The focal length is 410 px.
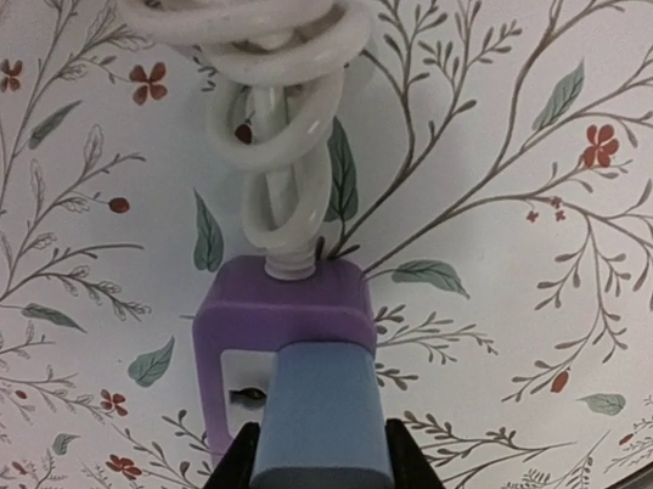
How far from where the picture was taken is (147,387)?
0.152 metres

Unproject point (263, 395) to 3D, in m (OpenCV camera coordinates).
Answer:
(-0.017, 0.042, 0.110)

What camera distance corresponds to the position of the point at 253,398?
0.110 m

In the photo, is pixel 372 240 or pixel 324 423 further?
pixel 372 240

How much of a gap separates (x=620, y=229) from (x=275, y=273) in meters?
0.119

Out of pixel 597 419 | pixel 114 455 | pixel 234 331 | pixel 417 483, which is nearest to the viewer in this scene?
pixel 417 483

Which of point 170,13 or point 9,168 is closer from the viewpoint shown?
point 170,13

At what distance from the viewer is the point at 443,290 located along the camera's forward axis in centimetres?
13.1

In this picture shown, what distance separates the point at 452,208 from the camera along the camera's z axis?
123mm

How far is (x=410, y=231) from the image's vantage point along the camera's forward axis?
126mm

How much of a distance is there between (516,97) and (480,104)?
0.039 feet

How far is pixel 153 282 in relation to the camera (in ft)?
0.447

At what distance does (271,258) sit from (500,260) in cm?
7.3

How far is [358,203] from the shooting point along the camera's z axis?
124mm

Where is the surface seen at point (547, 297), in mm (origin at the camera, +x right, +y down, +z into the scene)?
(77, 19, 131)

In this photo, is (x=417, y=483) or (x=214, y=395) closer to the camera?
(x=417, y=483)

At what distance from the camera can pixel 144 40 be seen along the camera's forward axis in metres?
0.110

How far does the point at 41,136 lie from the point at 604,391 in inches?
9.62

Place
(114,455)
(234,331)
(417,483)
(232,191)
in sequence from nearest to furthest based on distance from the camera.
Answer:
(417,483) < (234,331) < (232,191) < (114,455)

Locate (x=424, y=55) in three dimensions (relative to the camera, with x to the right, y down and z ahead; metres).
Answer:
(0.029, -0.054, 0.109)

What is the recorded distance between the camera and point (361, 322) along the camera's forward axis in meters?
0.103

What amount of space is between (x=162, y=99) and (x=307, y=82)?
5.4 centimetres

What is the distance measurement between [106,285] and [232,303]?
6.8cm
